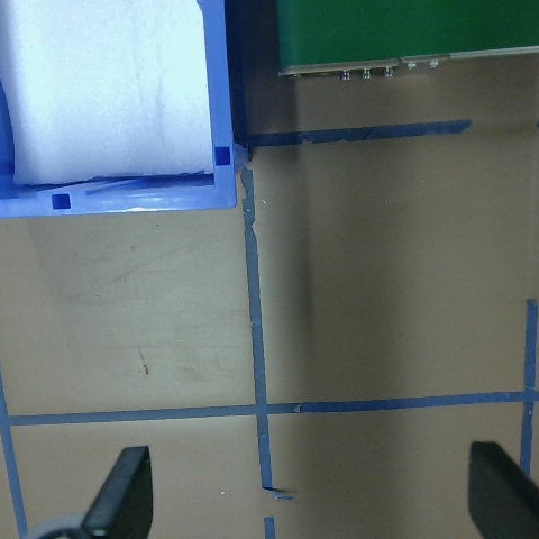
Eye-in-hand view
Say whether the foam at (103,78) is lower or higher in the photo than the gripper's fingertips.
higher
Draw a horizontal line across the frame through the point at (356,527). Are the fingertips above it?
yes
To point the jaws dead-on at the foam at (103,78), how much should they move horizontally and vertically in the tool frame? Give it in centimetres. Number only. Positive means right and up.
-13.6, 17.5
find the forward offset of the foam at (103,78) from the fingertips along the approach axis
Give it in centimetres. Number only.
24.9
